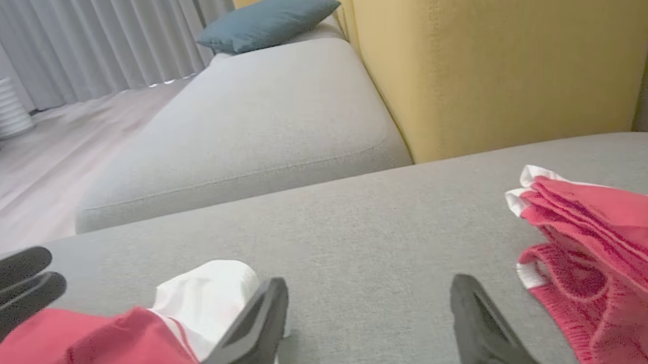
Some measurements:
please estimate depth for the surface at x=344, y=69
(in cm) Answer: About 108.6 cm.
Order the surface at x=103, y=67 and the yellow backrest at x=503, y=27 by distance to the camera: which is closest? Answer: The yellow backrest at x=503, y=27 is closest.
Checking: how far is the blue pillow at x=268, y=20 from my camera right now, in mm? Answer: That's 1696 mm.
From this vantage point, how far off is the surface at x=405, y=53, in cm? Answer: Close to 62.2 cm.
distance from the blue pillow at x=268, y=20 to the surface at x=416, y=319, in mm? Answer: Close to 1634 mm.
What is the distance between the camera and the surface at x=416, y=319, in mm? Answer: About 238 mm from the camera.
